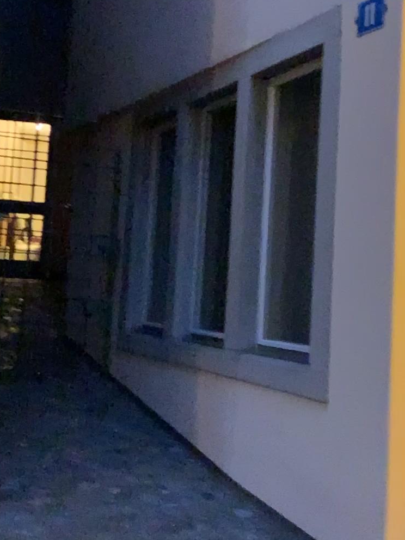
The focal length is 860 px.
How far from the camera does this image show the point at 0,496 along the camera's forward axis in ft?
14.6

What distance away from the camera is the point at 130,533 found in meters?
4.04

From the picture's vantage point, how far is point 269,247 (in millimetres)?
4721

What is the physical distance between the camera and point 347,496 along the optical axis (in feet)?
12.3

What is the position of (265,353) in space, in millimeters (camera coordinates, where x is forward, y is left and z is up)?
(4596, -335, -440)

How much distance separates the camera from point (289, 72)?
178 inches

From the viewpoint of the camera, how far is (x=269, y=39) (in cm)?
460

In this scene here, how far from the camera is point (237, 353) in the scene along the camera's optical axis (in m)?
4.83

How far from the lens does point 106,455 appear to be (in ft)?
16.7

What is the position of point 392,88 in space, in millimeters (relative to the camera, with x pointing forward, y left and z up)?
(3617, -812, 776)

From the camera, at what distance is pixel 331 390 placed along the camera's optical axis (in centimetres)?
386
